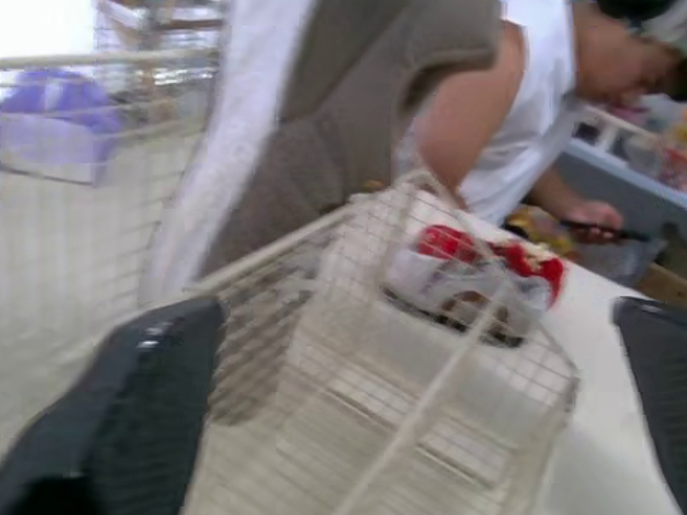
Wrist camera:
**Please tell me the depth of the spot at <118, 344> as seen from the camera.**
7.5 centimetres.

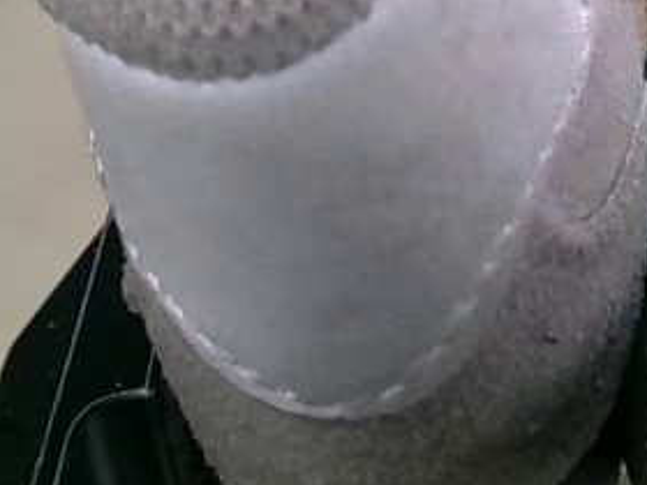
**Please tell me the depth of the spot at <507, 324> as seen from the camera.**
5.9 centimetres.

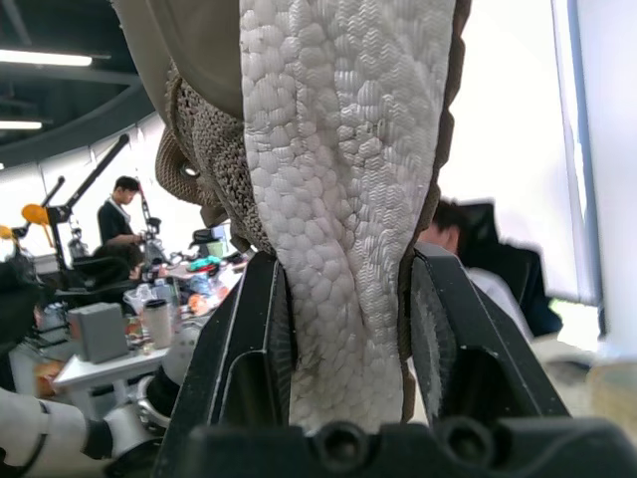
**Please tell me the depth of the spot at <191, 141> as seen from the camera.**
8.8 centimetres.

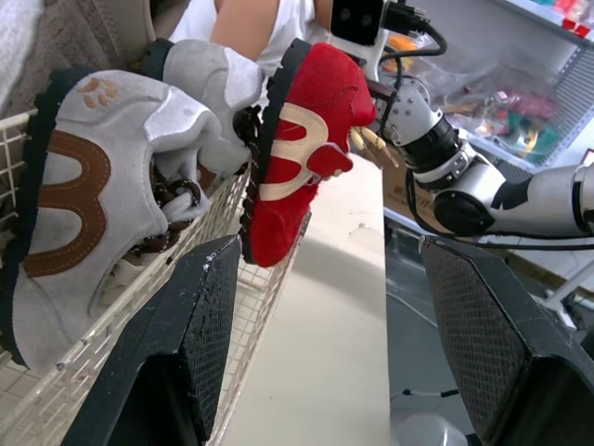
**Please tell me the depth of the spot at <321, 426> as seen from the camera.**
29.7 centimetres.

